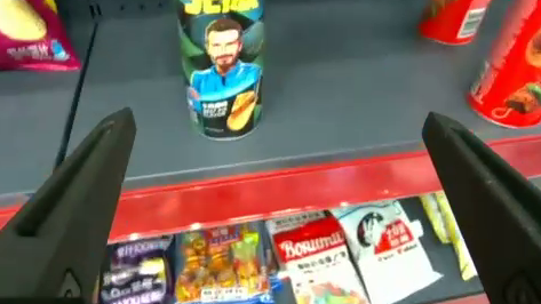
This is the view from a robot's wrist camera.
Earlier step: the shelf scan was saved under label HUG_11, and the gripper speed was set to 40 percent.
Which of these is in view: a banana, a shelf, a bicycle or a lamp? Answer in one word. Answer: Shelf
Okay, the point at (326,247) versus the point at (108,132): which one's closer to the camera? Answer: point at (108,132)
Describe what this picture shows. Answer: A gripper with two dark fingers faces store shelves holding a can with a bearded man on it, some red containers and several packaged snacks.
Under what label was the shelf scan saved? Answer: The shelf scan was saved under label HUG_11.
depth of the point at (212,245)
In m, please. Just the number. Answer: 0.646
Work out how far the green can near (220,31) is from the point at (326,247). In m, please. Just the number. Answer: 0.485
How far does the green can near (220,31) lie from the point of view of this shot? In m, please. Just the number. Answer: 0.247
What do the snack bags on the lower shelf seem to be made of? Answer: Thin plastic film
